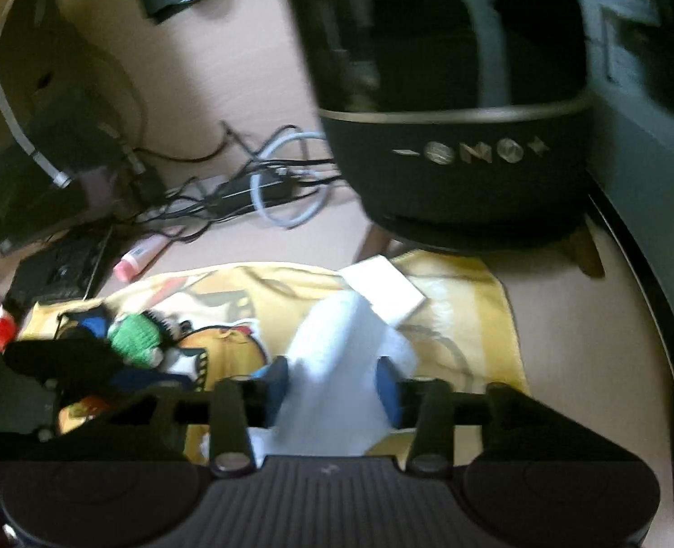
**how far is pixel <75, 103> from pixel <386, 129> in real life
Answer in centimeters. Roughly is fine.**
39 cm

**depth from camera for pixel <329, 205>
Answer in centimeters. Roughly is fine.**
38 cm

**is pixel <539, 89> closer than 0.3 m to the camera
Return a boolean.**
True

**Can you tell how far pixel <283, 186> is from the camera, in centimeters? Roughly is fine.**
41 cm

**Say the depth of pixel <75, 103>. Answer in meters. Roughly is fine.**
0.27 m

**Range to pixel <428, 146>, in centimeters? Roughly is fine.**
15 cm

